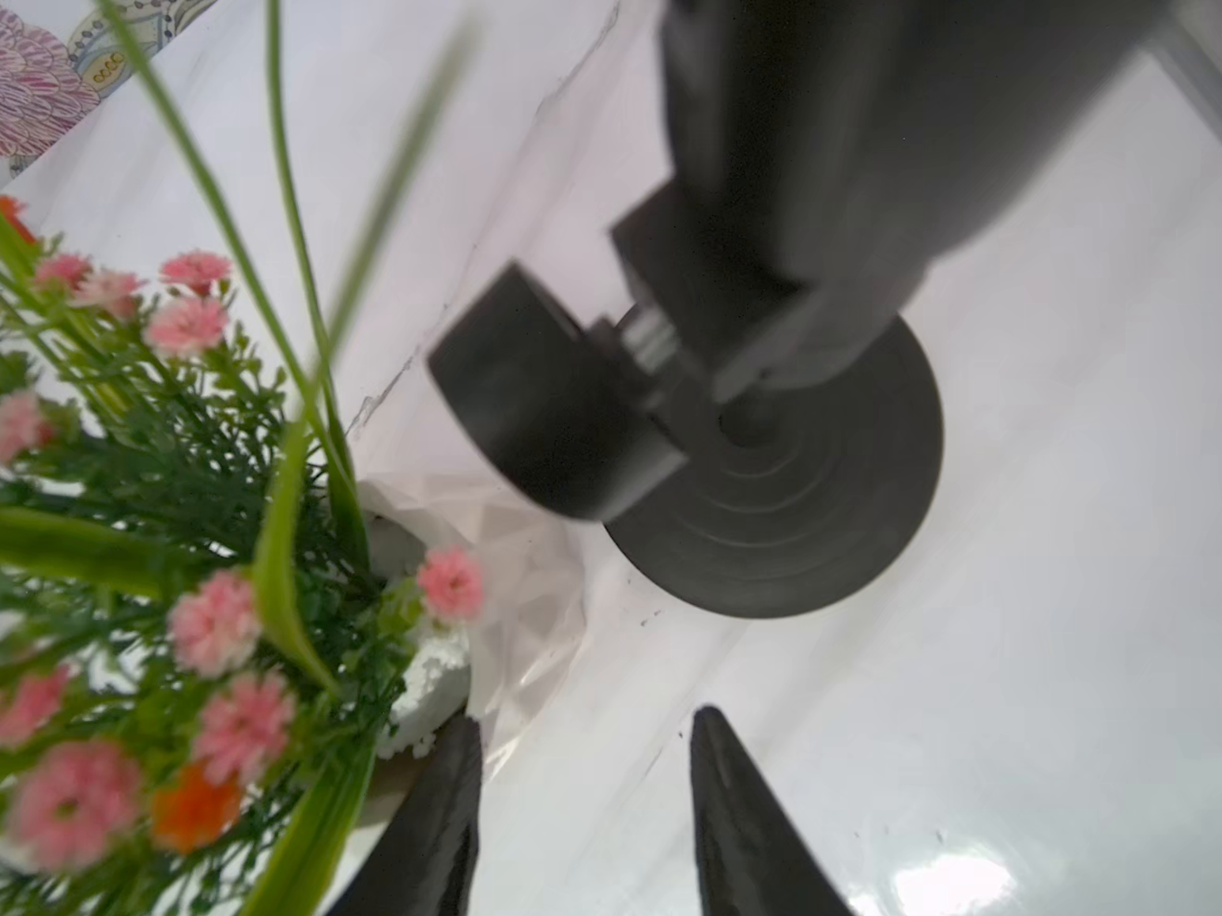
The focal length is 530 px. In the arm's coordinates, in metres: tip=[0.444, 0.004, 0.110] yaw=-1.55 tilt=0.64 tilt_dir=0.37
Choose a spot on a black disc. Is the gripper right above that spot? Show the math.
Black disc: at (778, 508)
Where the gripper would land: (645, 645)
Error right in the image ≈ 0.044 m
Error up in the image ≈ 0.044 m
Image right, in the arm's axes = (cos(yaw), sin(yaw)) = (cos(-1.55), sin(-1.55)) = (0.021, -1.000)
Image up, in the arm's axes = (-sin(yaw), cos(yaw)) = (1.000, 0.021)
Move = error right · image right + error up · image up = 0.044 · (0.021, -1.000) + 0.044 · (1.000, 0.021) = (0.045, -0.043) m
New position = tip + move = (0.444, 0.004) + (0.045, -0.043) = (0.489, -0.039) m
Length of the move = √(0.045² + (-0.043)²) = 0.062 m
Lined up (within 0.02 m)? 0.062 ≥ 0.02, so no
